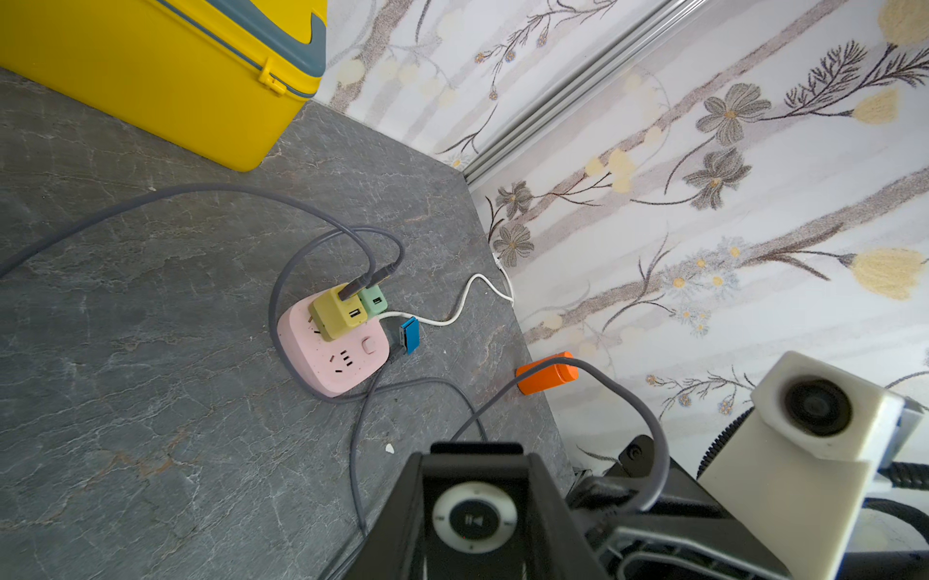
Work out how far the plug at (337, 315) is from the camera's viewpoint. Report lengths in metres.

0.30 metres.

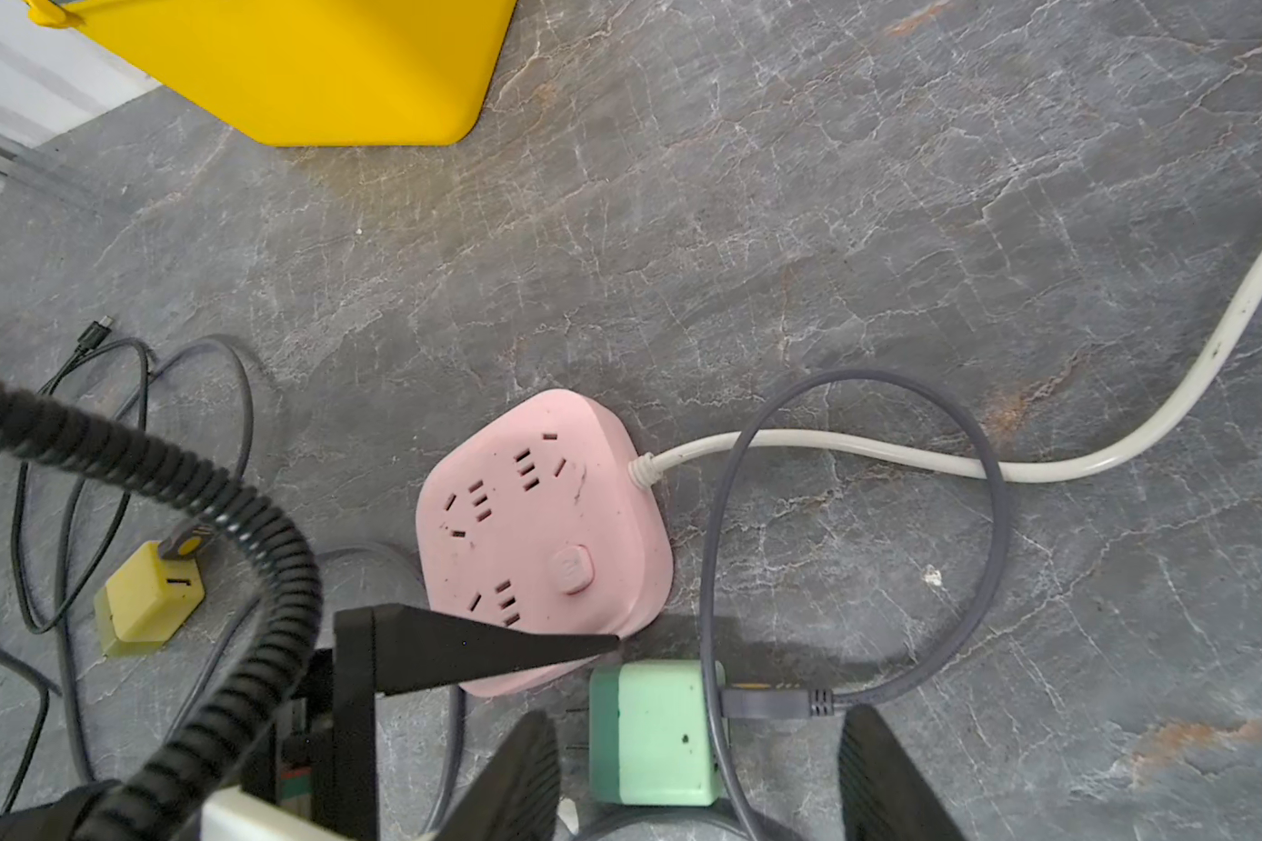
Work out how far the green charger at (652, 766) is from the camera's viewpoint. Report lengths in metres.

0.21 metres.

